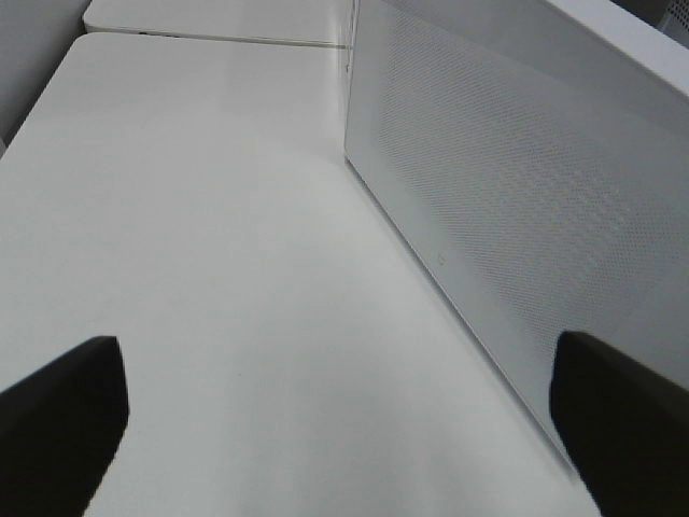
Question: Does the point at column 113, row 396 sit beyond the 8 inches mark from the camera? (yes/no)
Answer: no

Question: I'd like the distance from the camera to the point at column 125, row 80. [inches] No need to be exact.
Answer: 24 inches

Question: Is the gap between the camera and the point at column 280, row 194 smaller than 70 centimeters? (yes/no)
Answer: yes

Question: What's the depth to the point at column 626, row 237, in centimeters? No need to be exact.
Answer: 25 centimeters

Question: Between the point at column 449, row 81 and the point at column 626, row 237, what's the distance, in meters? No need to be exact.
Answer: 0.15 meters

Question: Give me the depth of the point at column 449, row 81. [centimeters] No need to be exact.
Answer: 33 centimeters

